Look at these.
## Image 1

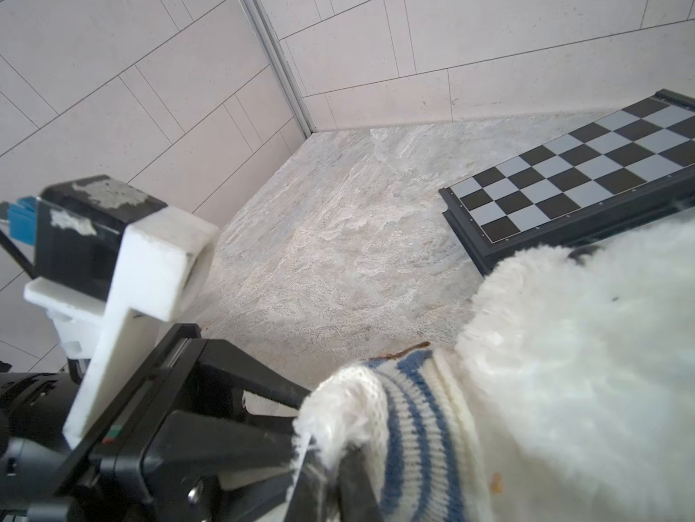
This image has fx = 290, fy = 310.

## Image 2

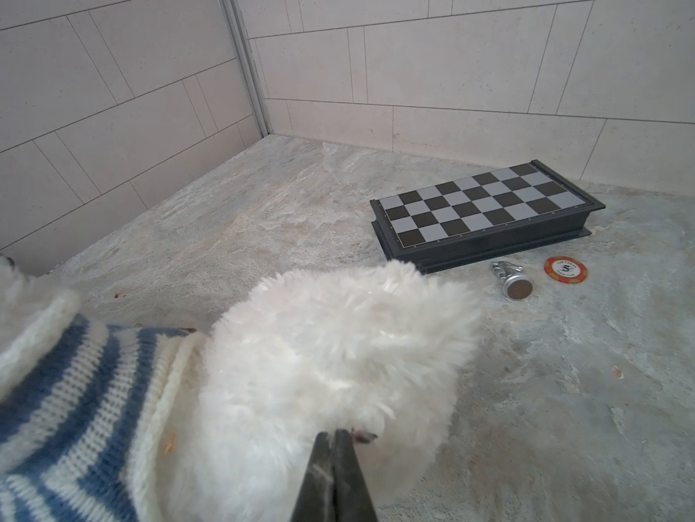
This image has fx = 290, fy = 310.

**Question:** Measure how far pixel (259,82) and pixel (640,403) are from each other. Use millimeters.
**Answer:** 902 millimeters

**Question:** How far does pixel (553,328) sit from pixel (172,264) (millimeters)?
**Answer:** 524 millimeters

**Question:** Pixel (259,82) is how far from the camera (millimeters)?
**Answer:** 788 millimeters

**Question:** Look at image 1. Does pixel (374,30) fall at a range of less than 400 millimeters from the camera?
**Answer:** no

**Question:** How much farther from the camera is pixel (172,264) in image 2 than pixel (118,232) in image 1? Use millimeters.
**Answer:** 379 millimeters

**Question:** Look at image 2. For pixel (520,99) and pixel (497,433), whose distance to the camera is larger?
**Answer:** pixel (520,99)

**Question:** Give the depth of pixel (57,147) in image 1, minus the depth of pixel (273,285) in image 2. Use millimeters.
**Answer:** 347 millimeters

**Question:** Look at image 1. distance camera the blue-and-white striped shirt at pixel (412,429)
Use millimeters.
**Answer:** 96 millimeters

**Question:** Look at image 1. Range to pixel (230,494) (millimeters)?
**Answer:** 128 millimeters

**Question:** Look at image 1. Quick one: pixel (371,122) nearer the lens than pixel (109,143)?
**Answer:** no

